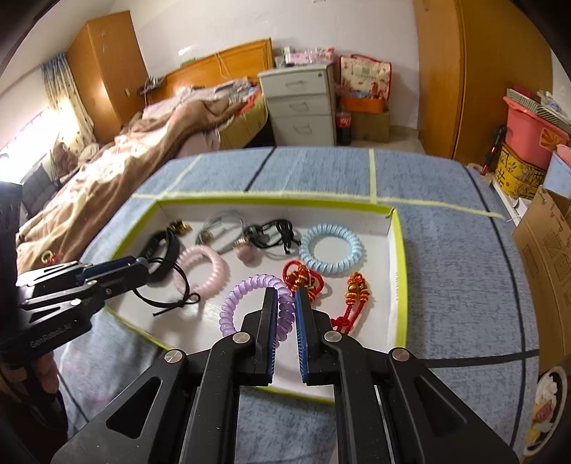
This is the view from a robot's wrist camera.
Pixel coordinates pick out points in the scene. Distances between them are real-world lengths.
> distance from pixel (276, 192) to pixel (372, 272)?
Straight line: 14.9 centimetres.
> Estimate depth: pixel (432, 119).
Close to 88.2 centimetres.
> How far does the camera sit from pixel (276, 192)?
Looks like 25.9 centimetres.
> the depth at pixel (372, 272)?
Estimated at 16.5 centimetres.
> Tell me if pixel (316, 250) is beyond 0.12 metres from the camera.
yes
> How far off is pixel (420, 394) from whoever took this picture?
Approximately 4.9 centimetres.
